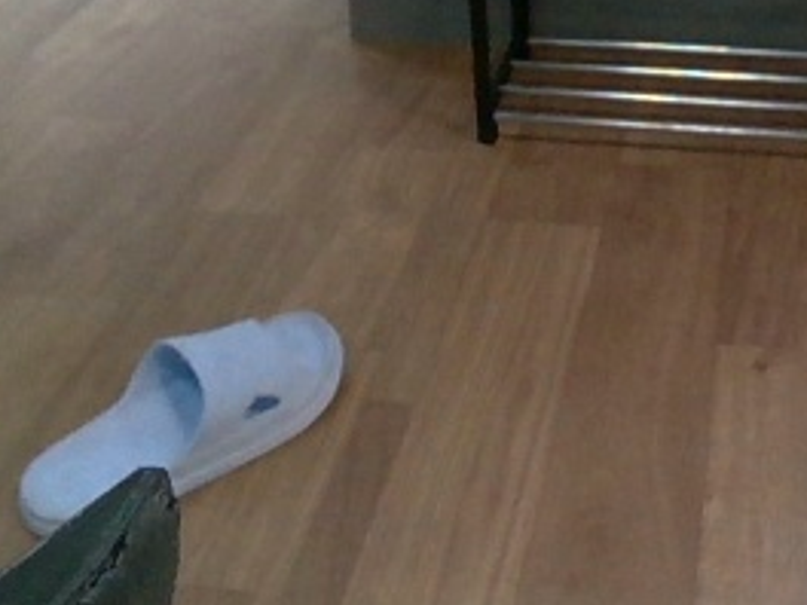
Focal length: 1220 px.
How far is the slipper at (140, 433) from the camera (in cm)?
82.0
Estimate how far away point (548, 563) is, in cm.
75.7
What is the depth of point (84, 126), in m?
1.27
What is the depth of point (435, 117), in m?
1.29
